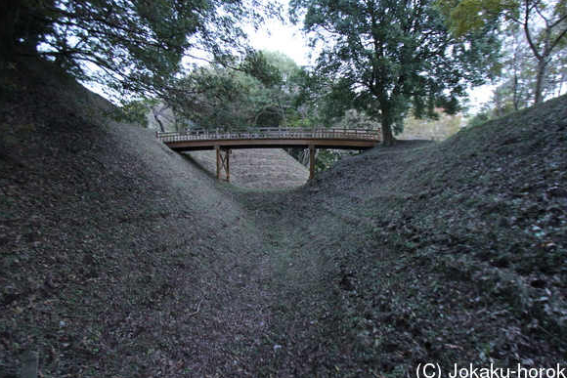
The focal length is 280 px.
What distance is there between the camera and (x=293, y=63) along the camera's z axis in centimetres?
3703

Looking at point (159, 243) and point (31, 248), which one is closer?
point (31, 248)

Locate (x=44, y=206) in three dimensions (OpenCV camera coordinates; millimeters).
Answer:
(-4770, 349, 5595)

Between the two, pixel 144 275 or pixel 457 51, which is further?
pixel 457 51

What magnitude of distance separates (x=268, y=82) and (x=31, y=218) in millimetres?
6941

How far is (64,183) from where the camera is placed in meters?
6.59

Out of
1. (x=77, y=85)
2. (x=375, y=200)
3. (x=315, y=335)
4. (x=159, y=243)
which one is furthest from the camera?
(x=77, y=85)

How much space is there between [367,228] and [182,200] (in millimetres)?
6367

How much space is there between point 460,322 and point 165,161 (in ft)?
45.1

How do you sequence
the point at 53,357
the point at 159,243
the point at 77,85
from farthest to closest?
1. the point at 77,85
2. the point at 159,243
3. the point at 53,357

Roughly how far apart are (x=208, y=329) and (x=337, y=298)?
7.66 feet

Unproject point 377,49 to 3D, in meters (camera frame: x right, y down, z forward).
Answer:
(5.91, -8.75, 17.13)

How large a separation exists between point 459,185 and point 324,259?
3.73 metres

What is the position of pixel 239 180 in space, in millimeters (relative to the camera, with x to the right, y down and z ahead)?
(-4170, -834, 26099)

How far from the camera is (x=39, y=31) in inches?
303

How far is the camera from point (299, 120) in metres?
35.7

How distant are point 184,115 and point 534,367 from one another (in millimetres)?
9149

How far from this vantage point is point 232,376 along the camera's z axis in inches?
148

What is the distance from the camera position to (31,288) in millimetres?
3934

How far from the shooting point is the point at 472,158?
7396mm

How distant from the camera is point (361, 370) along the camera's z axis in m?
3.39

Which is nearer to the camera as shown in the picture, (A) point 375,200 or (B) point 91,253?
(B) point 91,253

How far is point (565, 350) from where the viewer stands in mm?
2481
